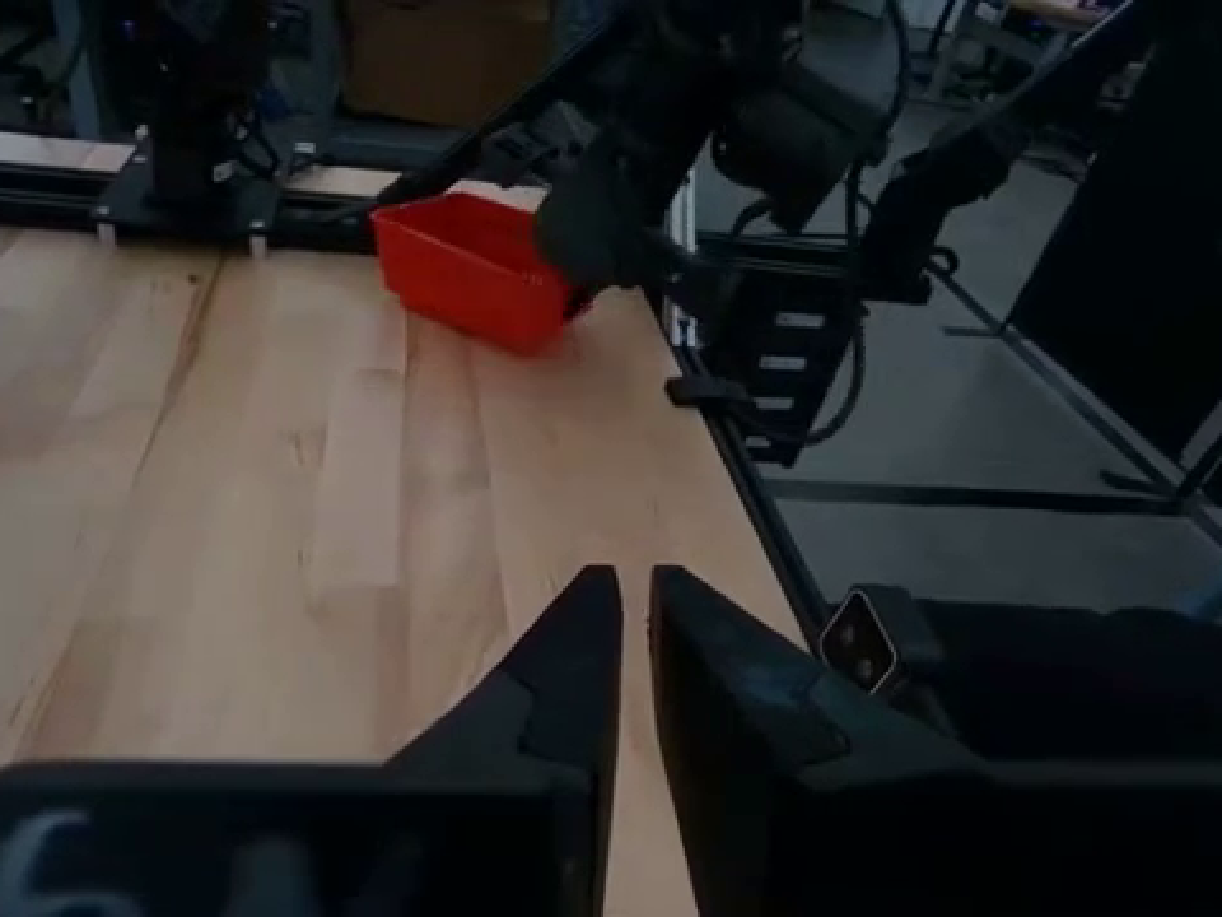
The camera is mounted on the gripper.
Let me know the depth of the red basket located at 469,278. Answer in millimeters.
It's 571 mm away.
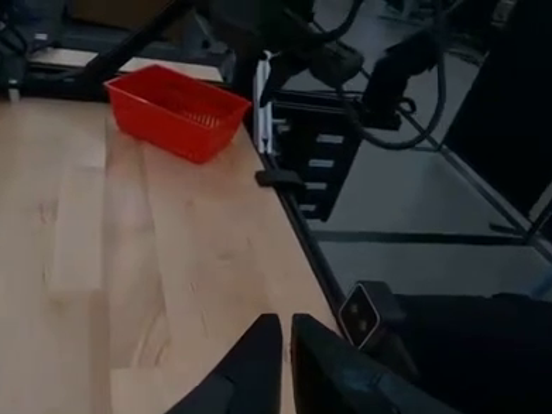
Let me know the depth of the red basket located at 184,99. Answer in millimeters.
It's 633 mm away.
